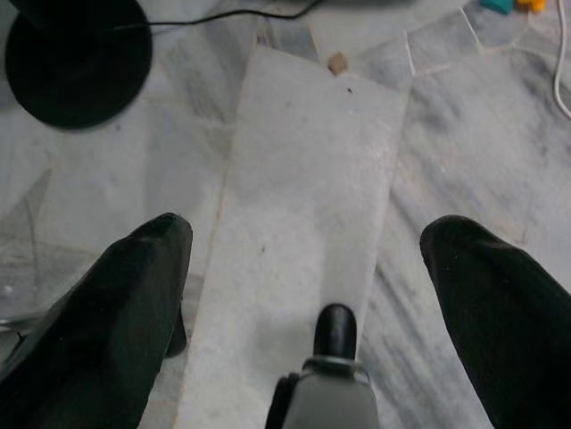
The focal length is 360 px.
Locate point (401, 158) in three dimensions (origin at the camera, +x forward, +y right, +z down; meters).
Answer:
(0.614, 0.201, -0.090)

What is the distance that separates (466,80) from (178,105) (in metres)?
0.510

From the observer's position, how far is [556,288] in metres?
0.063

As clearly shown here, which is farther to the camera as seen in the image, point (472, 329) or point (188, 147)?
point (188, 147)

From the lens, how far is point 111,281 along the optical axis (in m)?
0.064

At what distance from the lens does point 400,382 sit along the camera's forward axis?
59.4 centimetres

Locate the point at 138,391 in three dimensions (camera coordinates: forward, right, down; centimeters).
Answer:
(6.8, -2.8, 3.4)

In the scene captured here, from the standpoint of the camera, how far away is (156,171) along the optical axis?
2.192 ft

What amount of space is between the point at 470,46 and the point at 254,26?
1.235 feet

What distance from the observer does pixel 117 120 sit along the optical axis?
68.3cm

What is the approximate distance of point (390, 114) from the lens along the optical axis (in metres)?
0.617

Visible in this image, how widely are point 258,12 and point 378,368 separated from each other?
0.659m

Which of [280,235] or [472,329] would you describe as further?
[280,235]

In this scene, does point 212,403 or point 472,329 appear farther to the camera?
point 212,403

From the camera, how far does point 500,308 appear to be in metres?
0.068

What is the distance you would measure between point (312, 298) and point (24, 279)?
565mm

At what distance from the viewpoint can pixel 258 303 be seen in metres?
0.631

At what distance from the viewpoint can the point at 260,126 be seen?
2.111ft

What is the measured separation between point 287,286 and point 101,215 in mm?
378

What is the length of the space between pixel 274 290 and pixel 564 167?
52.2cm

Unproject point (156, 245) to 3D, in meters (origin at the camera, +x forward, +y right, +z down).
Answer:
(0.077, -0.027, 0.007)
